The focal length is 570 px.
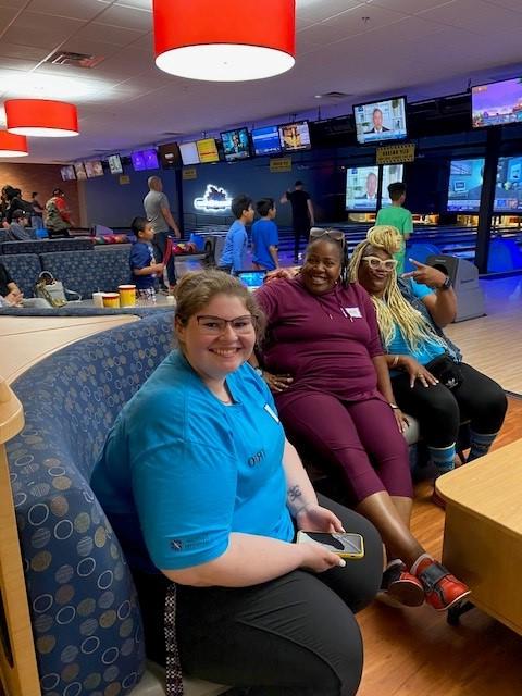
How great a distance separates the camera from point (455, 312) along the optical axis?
2.54 metres

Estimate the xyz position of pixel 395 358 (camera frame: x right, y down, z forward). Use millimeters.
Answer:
(551, 42, 2318)

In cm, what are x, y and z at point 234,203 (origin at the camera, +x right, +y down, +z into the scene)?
(-25, -137, 538)

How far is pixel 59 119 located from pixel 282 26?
3116 mm

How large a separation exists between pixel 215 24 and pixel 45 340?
121cm

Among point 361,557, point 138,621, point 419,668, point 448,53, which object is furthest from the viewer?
point 448,53

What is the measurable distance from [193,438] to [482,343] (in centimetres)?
431

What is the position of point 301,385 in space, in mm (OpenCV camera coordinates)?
(143, 132, 1987)

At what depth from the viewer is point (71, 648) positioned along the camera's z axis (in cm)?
86

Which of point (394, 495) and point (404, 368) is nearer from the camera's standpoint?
point (394, 495)

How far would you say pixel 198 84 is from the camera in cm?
632

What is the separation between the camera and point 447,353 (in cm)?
247

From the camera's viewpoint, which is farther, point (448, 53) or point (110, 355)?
point (448, 53)

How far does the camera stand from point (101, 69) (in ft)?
18.2

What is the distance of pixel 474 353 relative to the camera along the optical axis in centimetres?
444

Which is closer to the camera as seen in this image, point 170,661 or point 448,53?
point 170,661

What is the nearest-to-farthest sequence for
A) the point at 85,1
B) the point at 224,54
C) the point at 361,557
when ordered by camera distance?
the point at 361,557 < the point at 224,54 < the point at 85,1

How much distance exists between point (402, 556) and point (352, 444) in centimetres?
36

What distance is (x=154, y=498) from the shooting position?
3.06 feet

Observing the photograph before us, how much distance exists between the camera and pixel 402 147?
7.37 metres

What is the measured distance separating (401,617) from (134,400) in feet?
3.87

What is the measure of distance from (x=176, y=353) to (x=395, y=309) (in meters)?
1.44

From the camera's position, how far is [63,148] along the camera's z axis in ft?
42.3
